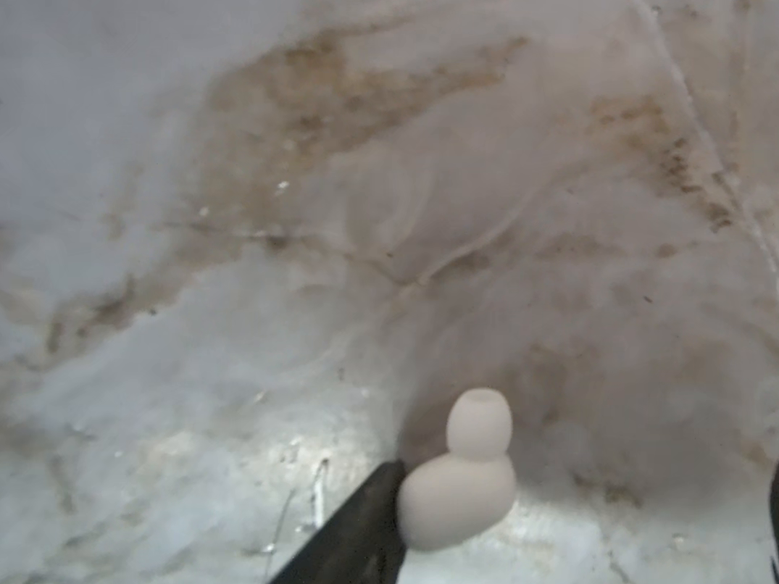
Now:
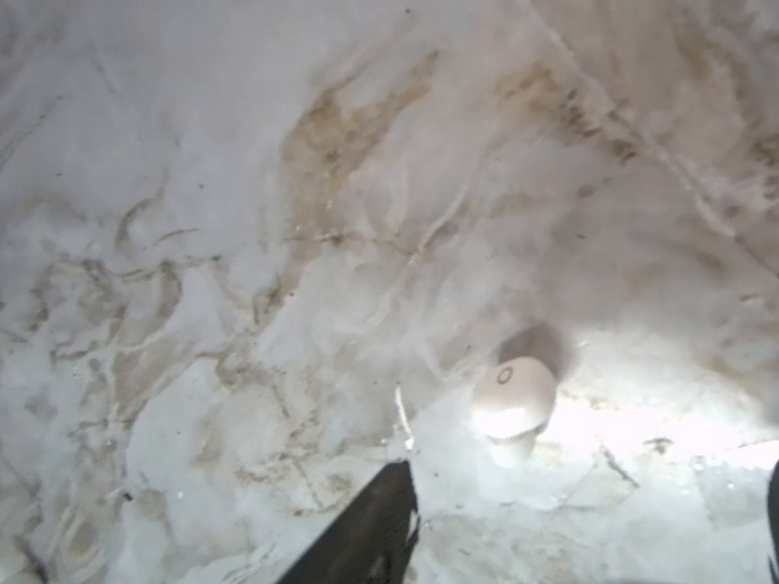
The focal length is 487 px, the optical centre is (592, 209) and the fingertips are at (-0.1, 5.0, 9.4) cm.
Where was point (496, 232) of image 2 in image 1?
[542, 276]
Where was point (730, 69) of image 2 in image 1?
out of view
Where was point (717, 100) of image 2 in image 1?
out of view
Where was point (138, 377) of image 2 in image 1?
out of view
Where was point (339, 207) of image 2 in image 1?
[298, 197]
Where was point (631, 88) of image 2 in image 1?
[743, 154]
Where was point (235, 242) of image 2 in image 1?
[47, 208]
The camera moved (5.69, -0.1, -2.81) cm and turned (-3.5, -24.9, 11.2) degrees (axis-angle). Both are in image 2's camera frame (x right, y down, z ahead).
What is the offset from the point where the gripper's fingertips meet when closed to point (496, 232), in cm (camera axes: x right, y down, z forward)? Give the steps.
Same point in image 1: (542, 276)
Lens distortion: small
With the camera's turn undone = (542, 276) rotated by (3.5, 24.9, -11.2) degrees = (770, 236)
Disparity in x = 770 - 496 = 274 px
Pixels from centre = 770 - 592 = 178 px
Depth = (focal length · move right - pixels from centre · move ahead) / disparity = (487 · 5.69 - 178 · (-2.81)) / 274 = (2771.03 - (-500.18)) / 274 = 3271.21 / 274 = 11.9 cm
Right of the camera = (x - centre x) · depth / focal length = (496 - 592) · 11.9 / 487 = -2.3 cm
Down from the camera = (y - centre y) · depth / focal length = (232 - 209) · 11.9 / 487 = 0.6 cm
From the fingertips = (right, down, depth) - fingertips = (-2.3, 0.6, 11.9) - (-0.1, 5.0, 9.4) = (-2.2, -4.4, 2.5) cm
Between the fingers? no
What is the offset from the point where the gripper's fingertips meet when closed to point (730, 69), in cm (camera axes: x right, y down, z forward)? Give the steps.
Same point in image 1: out of view, so can't triangulate
Depth ≈ 9.8 cm
Right of the camera ≈ 2.8 cm
Down from the camera ≈ -2.6 cm
From the fingertips = (right, down, depth) - fingertips = (2.8, -2.6, 9.8) - (-0.1, 5.0, 9.4) = (2.9, -7.6, 0.4) cm
Between the fingers? no
